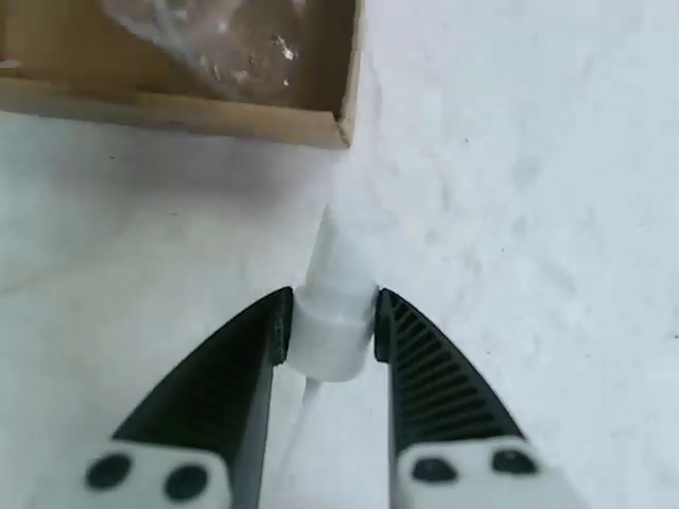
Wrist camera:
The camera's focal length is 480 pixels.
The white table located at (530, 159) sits 19.5 centimeters from the camera.
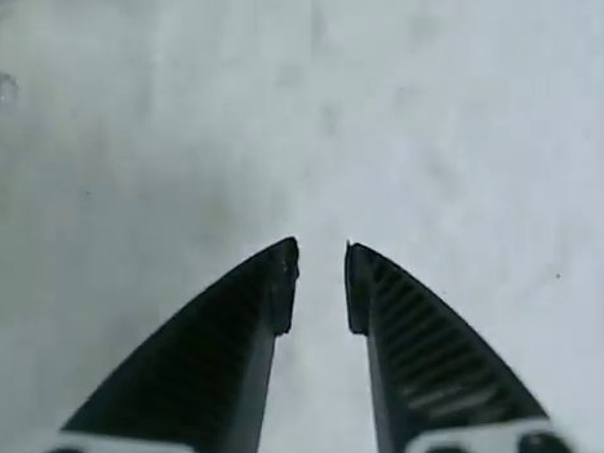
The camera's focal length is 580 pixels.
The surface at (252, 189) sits 17.1 centimeters from the camera.
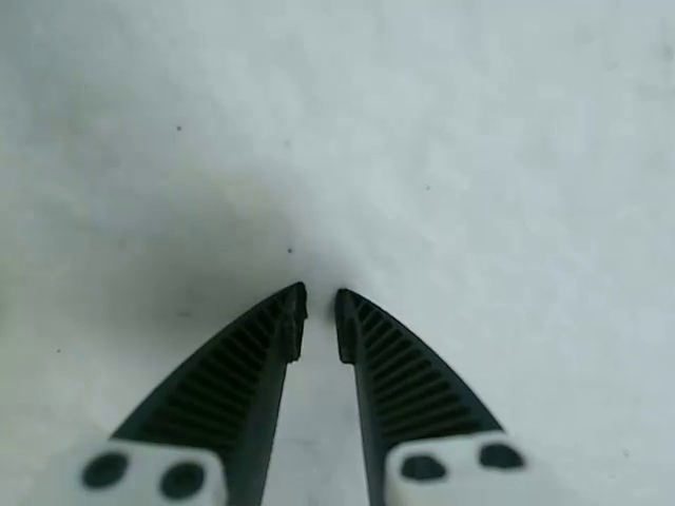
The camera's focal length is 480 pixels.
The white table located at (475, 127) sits 10.6 centimeters from the camera.
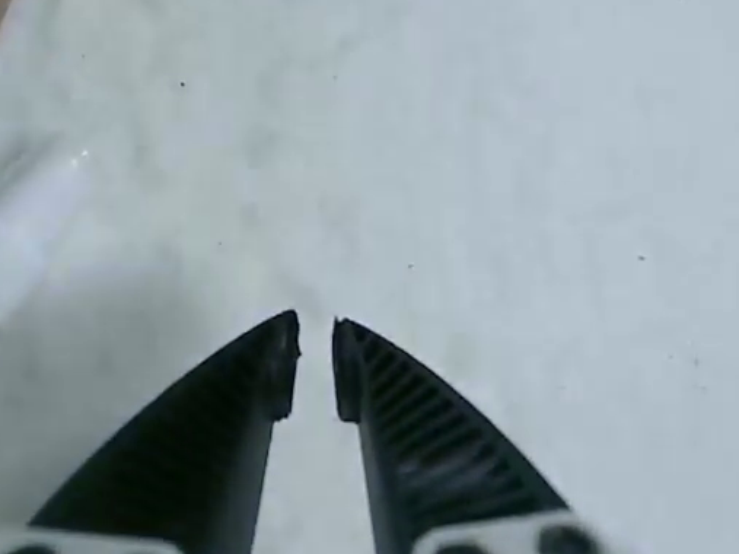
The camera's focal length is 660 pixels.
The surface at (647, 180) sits 23.5 centimeters from the camera.
